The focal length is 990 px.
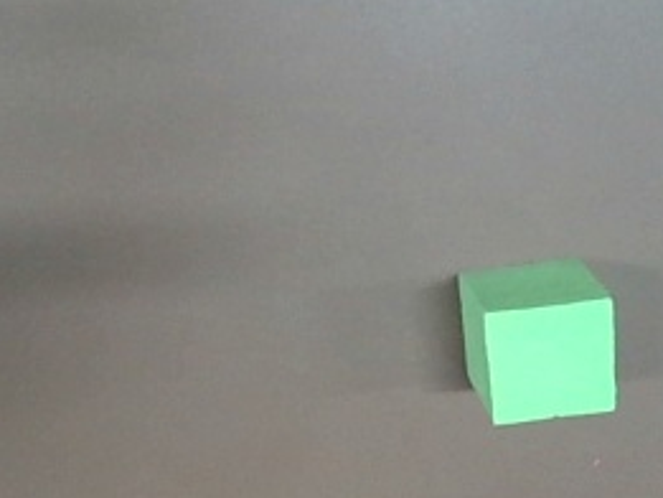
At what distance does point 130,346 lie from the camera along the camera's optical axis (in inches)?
20.56

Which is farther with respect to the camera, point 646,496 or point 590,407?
point 646,496

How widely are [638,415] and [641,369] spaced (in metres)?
0.03

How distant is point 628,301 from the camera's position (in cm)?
52.7

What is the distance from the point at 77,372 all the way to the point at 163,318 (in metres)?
0.06

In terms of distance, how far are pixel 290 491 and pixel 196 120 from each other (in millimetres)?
217

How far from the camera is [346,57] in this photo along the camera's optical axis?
1.577 feet

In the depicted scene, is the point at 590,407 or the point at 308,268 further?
the point at 308,268

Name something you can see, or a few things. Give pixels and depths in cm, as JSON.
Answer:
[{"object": "green cube", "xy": [537, 341], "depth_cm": 46.7}, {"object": "brown table", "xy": [189, 74], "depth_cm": 47.9}]

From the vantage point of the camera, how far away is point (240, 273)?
512mm

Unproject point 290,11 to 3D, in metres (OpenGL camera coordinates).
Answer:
(-0.020, 0.112, -0.472)

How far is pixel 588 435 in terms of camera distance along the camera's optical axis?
0.55m

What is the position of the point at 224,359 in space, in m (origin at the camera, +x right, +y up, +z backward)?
(-0.058, -0.060, -0.527)

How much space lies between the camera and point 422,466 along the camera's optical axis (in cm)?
55.3

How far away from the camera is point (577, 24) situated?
48.1 centimetres

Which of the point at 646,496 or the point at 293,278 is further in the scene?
the point at 646,496

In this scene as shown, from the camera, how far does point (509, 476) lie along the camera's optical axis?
0.56 metres
